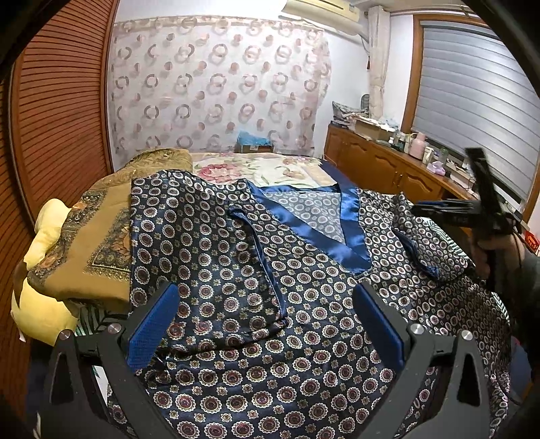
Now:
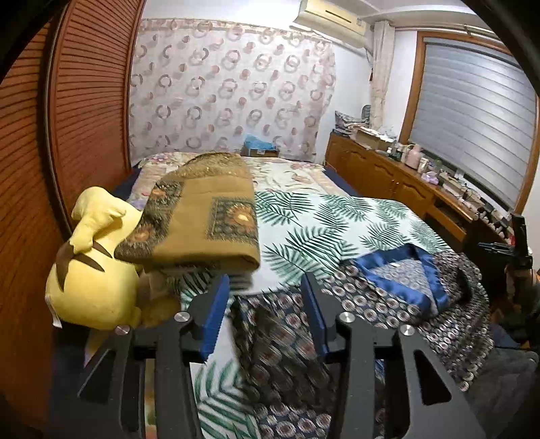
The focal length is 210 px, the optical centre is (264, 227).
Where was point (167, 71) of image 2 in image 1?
[153, 71]
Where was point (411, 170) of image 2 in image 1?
[415, 160]
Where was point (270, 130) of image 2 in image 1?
[263, 124]
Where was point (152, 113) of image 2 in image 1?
[141, 115]
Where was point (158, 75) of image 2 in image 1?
[144, 75]
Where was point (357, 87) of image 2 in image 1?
[355, 76]
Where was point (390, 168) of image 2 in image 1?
[392, 159]
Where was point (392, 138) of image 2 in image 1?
[393, 128]
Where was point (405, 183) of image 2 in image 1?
[409, 175]
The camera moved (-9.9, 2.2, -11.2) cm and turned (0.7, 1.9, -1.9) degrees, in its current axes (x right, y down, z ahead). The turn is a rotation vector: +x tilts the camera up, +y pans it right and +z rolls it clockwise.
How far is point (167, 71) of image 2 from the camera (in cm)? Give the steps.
In image 1: (153, 71)
Lens distortion: too large to triangulate
Depth ~ 140.9 cm
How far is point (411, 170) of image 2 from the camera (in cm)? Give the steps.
In image 1: (415, 160)
Lens distortion: too large to triangulate
Depth ~ 152.5 cm
